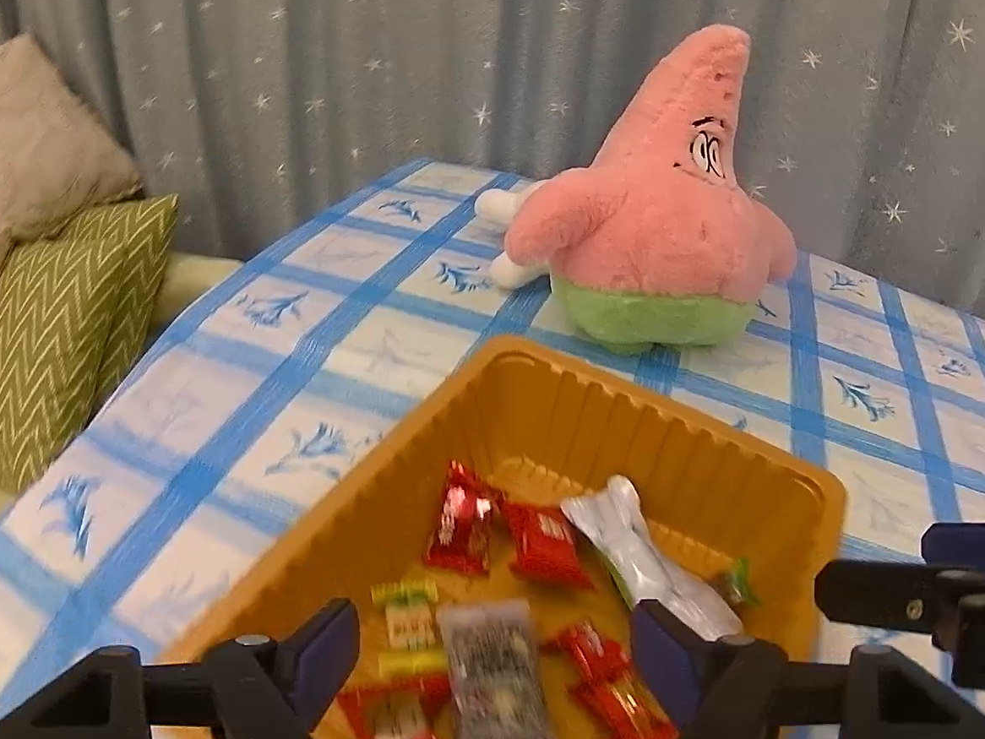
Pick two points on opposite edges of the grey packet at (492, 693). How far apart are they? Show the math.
True span ≈ 3.7 cm
Opposite edges: (453, 700), (541, 686)
Span in the image = sqrt((541 - 453)^2 + (700 - 686)^2) = 89 px
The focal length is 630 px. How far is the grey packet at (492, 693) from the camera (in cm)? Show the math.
Distance = focal length * true span / span in the image = 630 * 3.7 / 89 = 26.2 cm
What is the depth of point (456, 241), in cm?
56.7
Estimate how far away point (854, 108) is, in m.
0.498
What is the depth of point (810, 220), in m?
0.607
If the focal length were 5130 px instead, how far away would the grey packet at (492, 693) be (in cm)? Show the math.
Distance = focal length * true span / span in the image = 5130 * 3.7 / 89 = 213.3 cm
